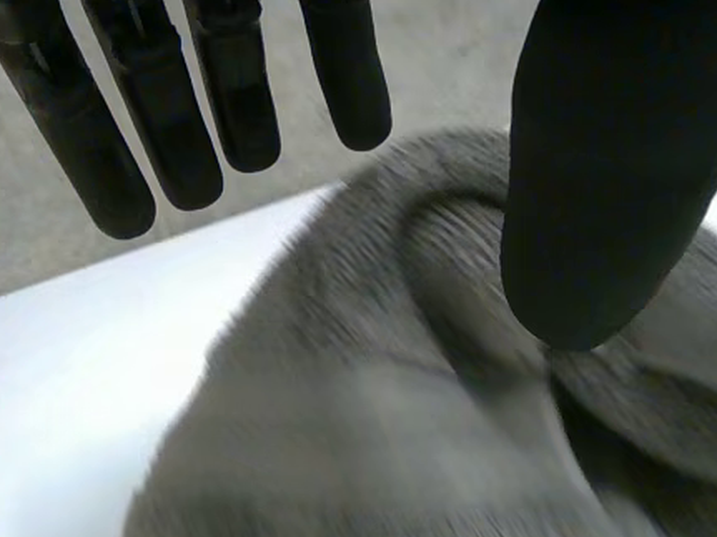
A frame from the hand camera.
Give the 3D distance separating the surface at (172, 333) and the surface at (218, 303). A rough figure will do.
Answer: They're about 0.05 m apart.
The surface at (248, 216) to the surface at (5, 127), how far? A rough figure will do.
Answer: Approximately 0.24 m.
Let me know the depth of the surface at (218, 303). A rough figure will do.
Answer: I'd say 0.47 m.
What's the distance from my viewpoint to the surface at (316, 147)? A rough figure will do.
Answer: That's 0.73 m.
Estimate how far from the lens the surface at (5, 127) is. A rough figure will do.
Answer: It's about 0.56 m away.
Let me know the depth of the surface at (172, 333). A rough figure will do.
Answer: The surface at (172, 333) sits about 0.44 m away.
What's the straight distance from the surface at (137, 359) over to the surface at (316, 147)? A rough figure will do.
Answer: approx 0.39 m
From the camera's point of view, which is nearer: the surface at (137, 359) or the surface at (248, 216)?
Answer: The surface at (137, 359) is nearer.
